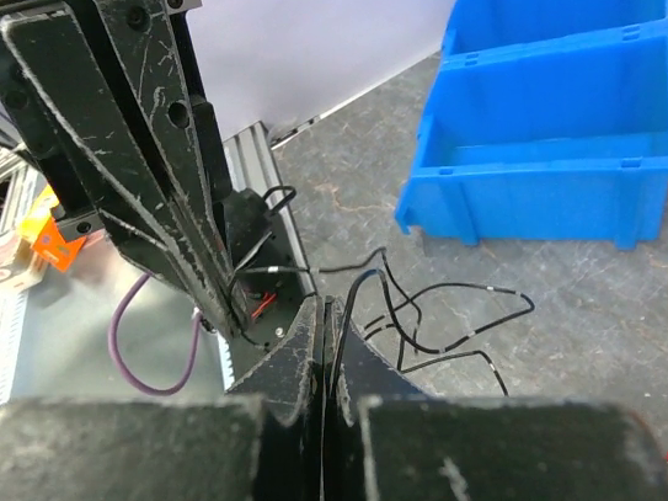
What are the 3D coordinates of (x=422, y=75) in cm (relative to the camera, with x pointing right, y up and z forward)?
(12.3, 24.3, 66.8)

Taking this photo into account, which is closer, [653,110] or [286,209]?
[653,110]

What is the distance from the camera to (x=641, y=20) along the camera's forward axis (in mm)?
526

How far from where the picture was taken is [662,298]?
388mm

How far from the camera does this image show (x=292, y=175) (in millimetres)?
669

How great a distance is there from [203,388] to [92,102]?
1.400 feet

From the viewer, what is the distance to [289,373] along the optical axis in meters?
0.090

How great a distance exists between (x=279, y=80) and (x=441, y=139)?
0.316 m

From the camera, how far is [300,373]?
8.9 centimetres

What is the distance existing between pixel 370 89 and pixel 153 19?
0.578 metres

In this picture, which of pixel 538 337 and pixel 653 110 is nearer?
pixel 538 337

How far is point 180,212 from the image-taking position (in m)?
0.171

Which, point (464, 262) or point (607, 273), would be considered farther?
point (464, 262)

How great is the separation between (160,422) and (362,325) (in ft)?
0.283

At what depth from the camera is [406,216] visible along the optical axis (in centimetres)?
48.0

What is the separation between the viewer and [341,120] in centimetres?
69.1

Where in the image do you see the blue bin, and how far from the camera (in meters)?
(554,138), 0.509 meters

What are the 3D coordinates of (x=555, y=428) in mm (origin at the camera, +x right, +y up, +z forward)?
(15, -12, 33)
